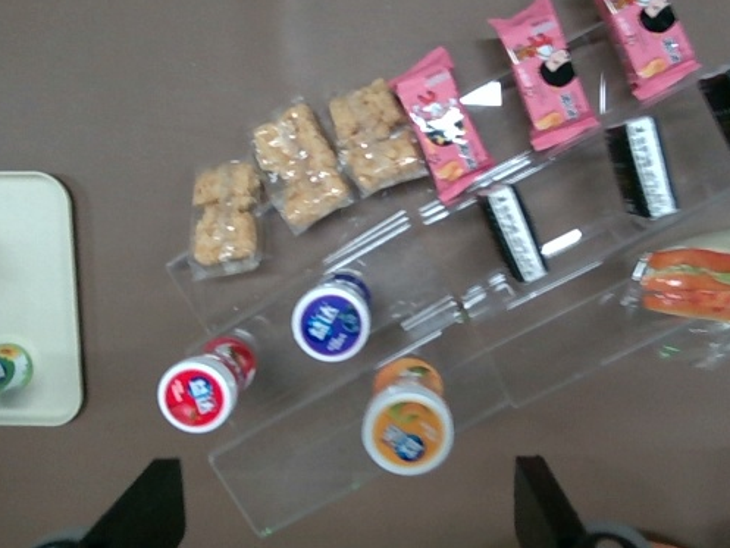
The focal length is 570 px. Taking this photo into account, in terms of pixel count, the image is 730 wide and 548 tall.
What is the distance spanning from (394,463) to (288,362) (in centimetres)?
25.8

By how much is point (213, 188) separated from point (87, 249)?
161mm

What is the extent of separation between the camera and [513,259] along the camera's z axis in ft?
1.388

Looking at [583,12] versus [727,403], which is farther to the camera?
[727,403]

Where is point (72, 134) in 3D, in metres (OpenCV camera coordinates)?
(-0.296, -0.142, 0.581)

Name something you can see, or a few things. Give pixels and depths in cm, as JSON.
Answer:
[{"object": "snack rack", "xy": [501, 313], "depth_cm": 56.6}]

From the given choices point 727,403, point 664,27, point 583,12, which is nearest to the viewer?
point 664,27

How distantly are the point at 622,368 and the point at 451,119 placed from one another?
0.306m

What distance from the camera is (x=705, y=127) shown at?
0.522 m

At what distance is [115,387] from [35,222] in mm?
189

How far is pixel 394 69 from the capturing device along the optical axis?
54.6cm

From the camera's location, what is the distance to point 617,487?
1.904 feet

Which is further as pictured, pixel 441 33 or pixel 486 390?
pixel 486 390

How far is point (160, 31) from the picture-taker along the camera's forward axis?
0.560 metres

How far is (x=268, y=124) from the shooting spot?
0.562 m

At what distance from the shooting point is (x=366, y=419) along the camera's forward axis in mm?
354

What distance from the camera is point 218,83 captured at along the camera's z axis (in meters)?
0.562

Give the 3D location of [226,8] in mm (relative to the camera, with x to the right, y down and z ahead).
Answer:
(-134, -259, 552)
